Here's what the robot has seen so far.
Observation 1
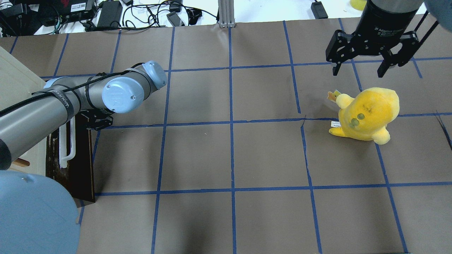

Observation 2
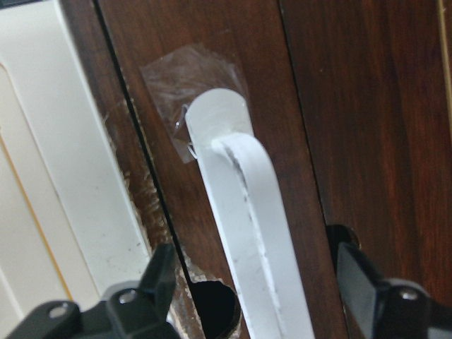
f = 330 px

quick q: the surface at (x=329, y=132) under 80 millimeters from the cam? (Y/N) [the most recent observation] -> N
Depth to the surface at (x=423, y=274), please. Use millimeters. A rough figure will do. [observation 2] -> 215 millimeters
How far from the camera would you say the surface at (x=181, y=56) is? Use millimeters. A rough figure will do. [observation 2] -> 146 millimeters
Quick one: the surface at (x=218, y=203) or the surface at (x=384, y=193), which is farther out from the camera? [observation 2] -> The surface at (x=384, y=193)
